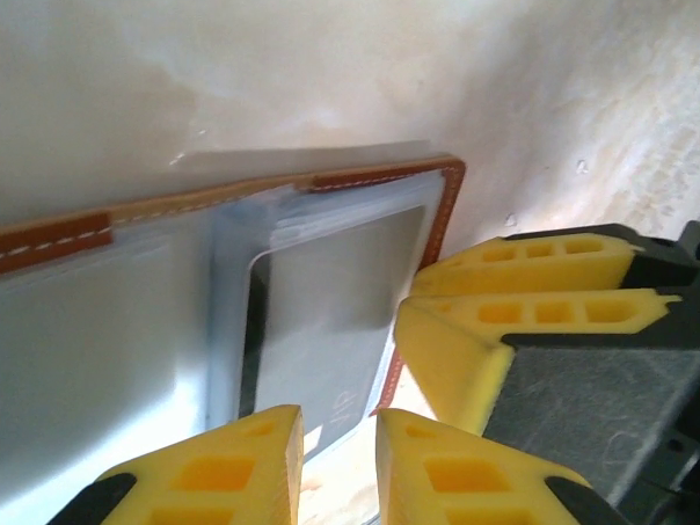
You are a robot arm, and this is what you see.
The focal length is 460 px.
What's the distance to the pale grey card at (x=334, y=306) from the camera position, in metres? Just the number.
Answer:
0.114
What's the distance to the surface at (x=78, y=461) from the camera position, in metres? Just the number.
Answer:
0.092
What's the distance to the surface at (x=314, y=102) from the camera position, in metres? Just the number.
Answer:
0.092
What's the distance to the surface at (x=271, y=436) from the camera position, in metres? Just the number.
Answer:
0.076
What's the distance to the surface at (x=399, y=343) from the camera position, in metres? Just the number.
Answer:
0.133
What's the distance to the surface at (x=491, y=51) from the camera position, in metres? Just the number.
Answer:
0.122
